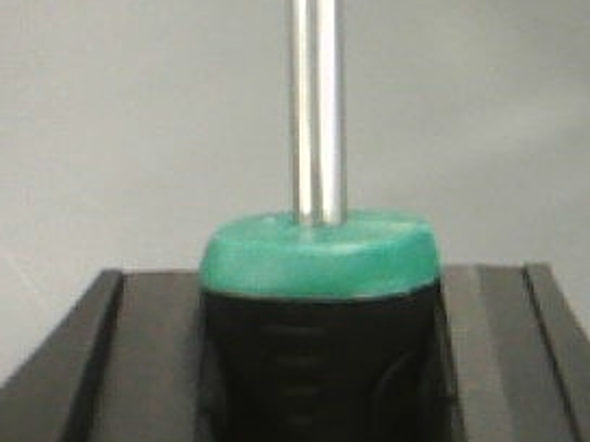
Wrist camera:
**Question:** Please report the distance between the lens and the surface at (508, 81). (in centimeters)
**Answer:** Approximately 185 cm.

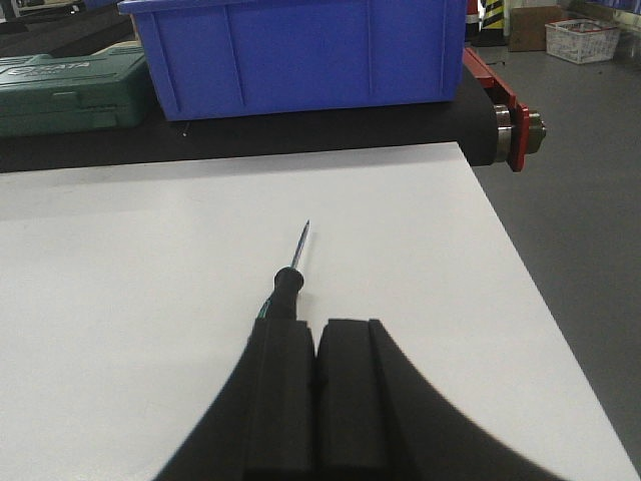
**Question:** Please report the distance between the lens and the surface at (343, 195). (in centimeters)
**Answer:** Approximately 59 cm.

